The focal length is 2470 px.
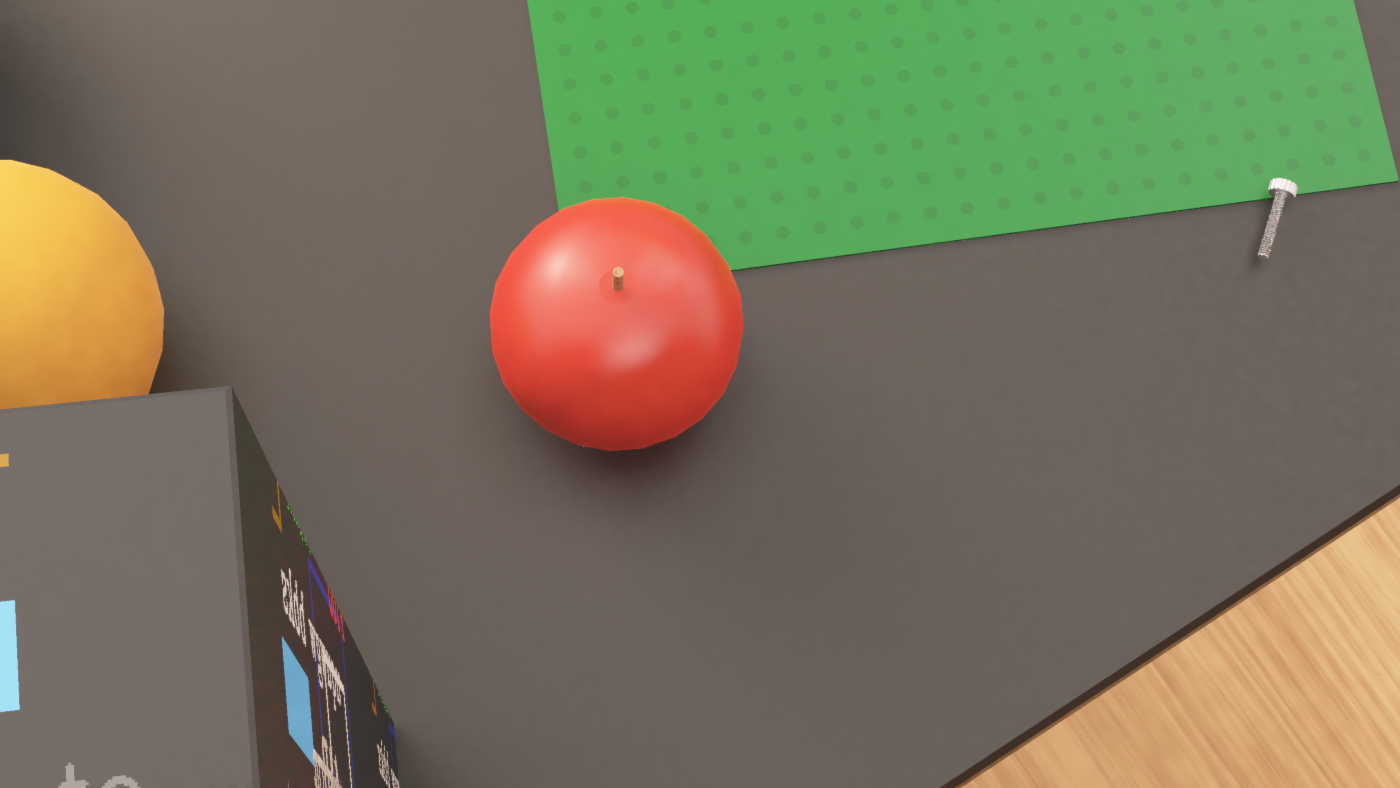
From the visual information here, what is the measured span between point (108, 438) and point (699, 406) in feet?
0.90

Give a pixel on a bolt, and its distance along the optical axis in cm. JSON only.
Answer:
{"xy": [1280, 195], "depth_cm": 64.3}

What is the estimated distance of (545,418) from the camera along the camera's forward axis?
58.8cm

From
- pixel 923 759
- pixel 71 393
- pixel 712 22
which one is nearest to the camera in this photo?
pixel 71 393

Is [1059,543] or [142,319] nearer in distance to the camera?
[142,319]

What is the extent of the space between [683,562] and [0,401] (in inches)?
6.65

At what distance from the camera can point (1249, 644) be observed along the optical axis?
1.54m

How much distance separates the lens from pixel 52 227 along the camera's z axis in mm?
562

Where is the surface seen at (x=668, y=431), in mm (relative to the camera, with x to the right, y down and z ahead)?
(-8, 9, 590)

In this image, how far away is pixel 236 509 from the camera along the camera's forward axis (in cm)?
32.3

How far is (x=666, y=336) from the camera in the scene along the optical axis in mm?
574

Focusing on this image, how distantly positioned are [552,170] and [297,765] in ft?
0.99

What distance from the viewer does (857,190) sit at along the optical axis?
2.111 feet

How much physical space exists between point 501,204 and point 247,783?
1.118 ft

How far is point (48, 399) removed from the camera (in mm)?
558

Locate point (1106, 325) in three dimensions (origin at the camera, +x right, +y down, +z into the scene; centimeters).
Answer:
(10.5, -1.8, 63.7)

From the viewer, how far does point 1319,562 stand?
1.56 metres

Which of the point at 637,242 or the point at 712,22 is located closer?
the point at 637,242
